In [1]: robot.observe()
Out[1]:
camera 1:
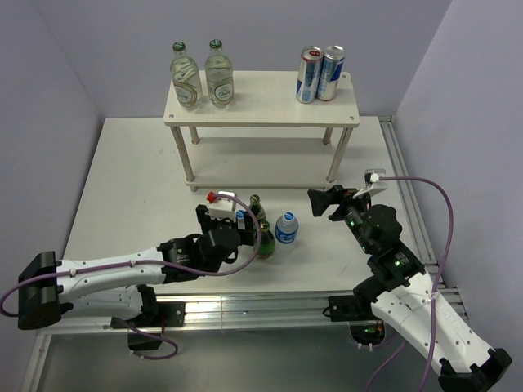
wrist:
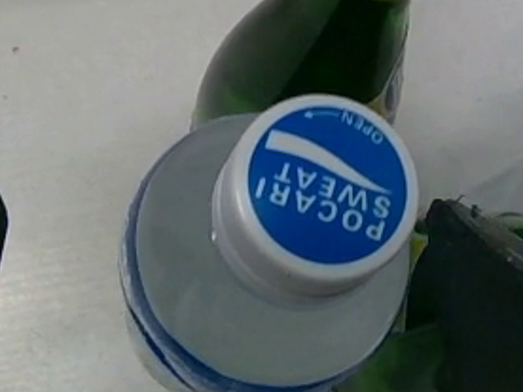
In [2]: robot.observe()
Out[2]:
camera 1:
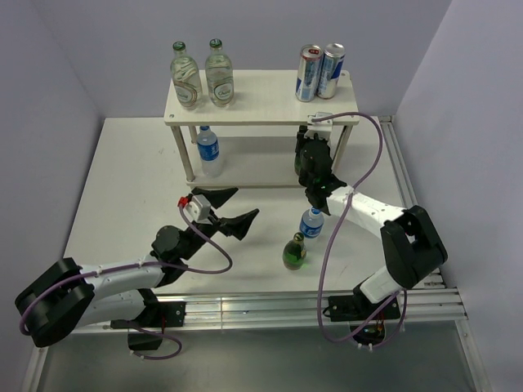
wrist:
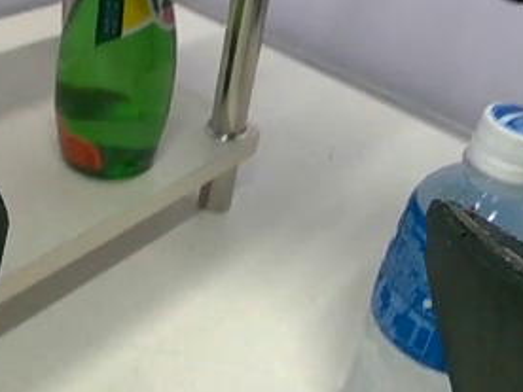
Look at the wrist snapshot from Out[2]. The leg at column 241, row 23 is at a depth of 0.459 m.
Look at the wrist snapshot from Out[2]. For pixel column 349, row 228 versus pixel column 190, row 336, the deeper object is pixel column 349, row 228.
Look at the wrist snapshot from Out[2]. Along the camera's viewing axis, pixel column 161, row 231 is 0.515 m out.
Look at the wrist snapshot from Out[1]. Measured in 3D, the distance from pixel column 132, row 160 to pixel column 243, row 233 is 0.217 m.
